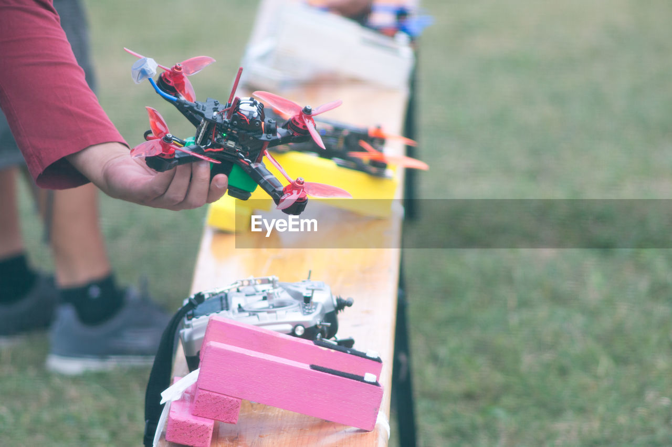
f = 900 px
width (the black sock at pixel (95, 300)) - 0.1 metres
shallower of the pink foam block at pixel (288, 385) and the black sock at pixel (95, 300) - the pink foam block
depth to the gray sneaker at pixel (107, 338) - 1.6 metres
